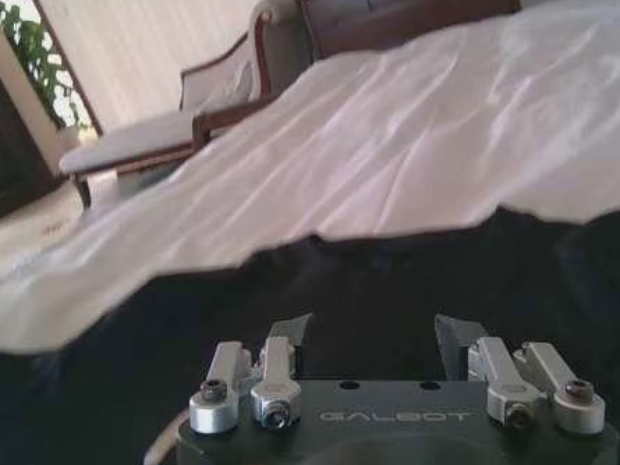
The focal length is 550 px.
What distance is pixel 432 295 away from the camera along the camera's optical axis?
0.343m

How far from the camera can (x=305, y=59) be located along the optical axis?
3176 millimetres

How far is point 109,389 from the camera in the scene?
37.0 cm

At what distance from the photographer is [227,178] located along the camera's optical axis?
2.541 ft

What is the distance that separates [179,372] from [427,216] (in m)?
0.236

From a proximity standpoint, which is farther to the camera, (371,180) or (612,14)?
(612,14)

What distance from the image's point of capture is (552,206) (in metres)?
0.408

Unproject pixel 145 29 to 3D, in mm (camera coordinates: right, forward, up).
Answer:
(-1119, 3738, 1388)

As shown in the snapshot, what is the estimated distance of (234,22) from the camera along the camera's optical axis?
352.5 cm

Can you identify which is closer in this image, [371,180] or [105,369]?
[105,369]

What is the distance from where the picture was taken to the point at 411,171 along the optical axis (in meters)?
0.561

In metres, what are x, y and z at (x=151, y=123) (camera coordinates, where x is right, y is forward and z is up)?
(-1.062, 3.710, 0.738)

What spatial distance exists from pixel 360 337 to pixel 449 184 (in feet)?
0.772

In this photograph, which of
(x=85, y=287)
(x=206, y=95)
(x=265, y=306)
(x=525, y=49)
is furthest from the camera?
(x=206, y=95)

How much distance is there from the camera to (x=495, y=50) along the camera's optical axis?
3.239 ft

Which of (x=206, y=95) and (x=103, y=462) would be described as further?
(x=206, y=95)

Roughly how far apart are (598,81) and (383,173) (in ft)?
0.966

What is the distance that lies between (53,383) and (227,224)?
28.2 cm

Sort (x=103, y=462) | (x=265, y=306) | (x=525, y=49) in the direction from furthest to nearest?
1. (x=525, y=49)
2. (x=265, y=306)
3. (x=103, y=462)

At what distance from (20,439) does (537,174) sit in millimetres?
432

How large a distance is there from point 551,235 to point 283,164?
452 mm

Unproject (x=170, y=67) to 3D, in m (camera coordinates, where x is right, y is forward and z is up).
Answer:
(-0.965, 3.814, 1.152)

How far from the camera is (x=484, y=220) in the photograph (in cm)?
40.5
